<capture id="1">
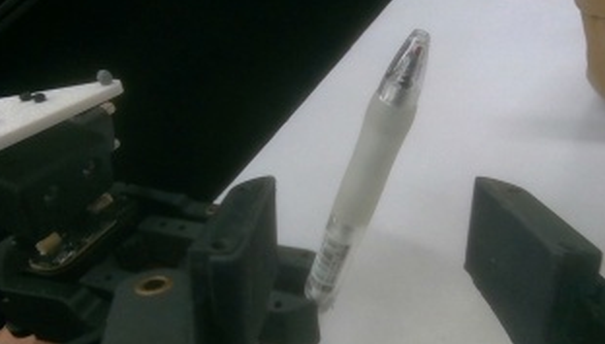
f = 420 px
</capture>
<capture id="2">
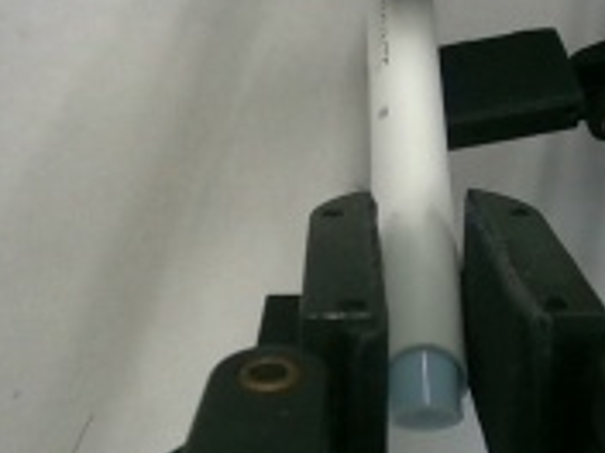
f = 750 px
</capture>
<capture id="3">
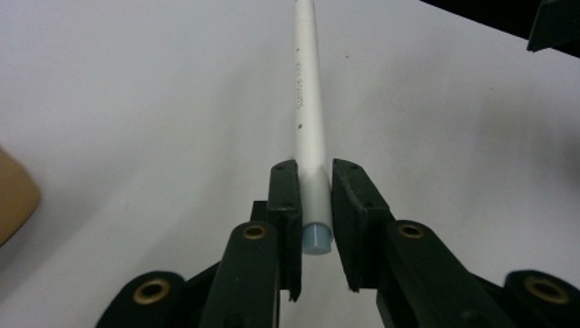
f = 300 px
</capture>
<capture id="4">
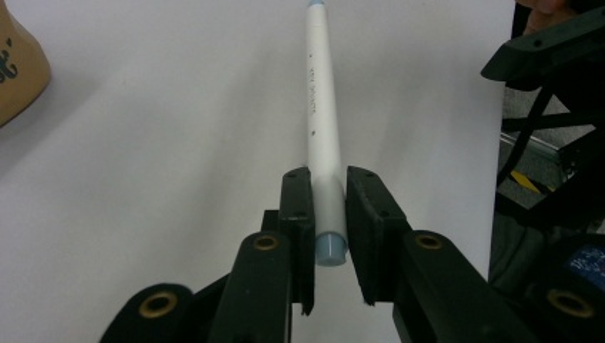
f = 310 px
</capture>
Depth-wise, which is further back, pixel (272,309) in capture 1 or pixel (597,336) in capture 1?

pixel (272,309) in capture 1

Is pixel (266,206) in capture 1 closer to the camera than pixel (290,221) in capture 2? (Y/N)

Y.

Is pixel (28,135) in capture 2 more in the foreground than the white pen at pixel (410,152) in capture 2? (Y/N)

N.

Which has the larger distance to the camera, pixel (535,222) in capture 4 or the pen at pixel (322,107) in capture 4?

pixel (535,222) in capture 4

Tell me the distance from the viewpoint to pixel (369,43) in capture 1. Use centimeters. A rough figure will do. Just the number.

51

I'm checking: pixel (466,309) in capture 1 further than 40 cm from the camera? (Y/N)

N.

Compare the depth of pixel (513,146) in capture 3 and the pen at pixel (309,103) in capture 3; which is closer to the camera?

pen at pixel (309,103) in capture 3

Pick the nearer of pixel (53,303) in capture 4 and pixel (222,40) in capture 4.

pixel (53,303) in capture 4

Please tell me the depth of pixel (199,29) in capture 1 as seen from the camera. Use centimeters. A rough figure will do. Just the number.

116

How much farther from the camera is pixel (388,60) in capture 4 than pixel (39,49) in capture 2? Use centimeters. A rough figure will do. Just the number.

7

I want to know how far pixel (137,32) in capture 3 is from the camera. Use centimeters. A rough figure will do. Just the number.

24

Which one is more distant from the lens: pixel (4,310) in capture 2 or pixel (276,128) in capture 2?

pixel (276,128) in capture 2

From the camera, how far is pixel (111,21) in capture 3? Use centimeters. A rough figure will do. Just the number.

24

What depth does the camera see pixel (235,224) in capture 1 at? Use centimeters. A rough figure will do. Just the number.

8

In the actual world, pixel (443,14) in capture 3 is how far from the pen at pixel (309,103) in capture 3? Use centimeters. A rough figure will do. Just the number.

31

